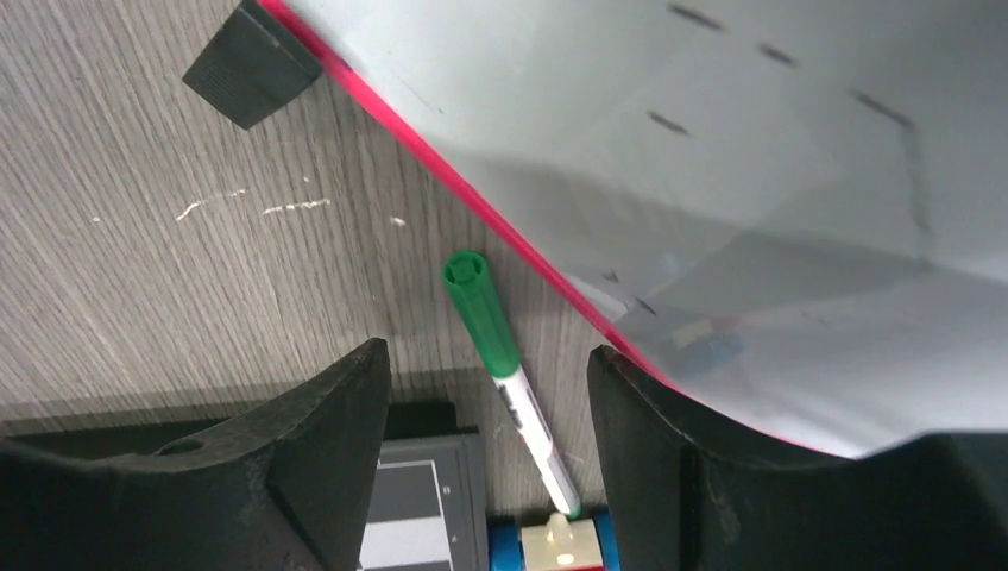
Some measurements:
> Tell me how wide the green cap is.
1.1 centimetres
> How much distance separates the camera from the green cap?
13.8 centimetres
